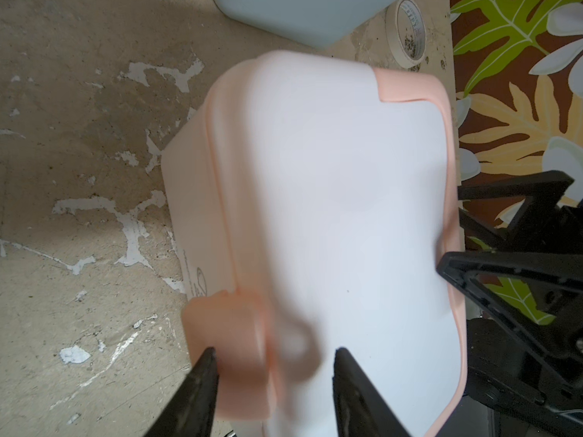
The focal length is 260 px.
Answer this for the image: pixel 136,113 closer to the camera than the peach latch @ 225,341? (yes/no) No
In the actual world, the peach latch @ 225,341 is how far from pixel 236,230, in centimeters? Straight line: 3.7 cm.
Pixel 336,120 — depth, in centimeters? Estimated at 10.4 cm.
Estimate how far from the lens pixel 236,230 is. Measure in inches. Estimated at 3.8 in.
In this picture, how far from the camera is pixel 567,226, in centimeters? About 19.0 cm from the camera.
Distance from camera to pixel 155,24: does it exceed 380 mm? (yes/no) No
